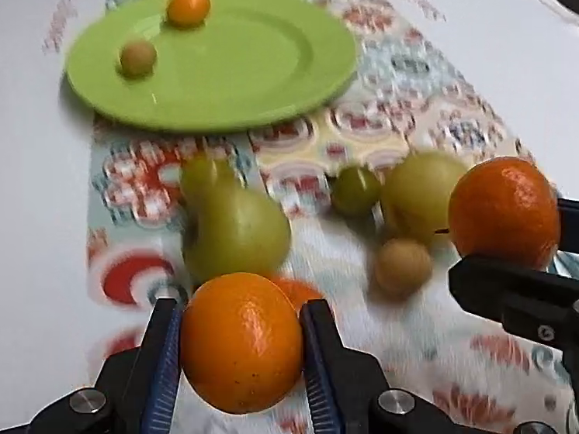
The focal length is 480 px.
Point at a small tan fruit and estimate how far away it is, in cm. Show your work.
Position in the image: (403, 261)
Edge pixels: (382, 291), (420, 242)
Size in pixels = sqrt((420 - 382)^2 + (291 - 242)^2) = 62 px
Real size: about 2.8 cm
Distance = focal length * real size / size in pixels = 480 * 2.8 / 62 = 21.7 cm
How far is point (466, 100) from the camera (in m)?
0.328
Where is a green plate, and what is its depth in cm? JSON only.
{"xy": [269, 55], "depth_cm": 35.7}
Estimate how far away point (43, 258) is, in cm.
23.0
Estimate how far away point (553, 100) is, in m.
0.336
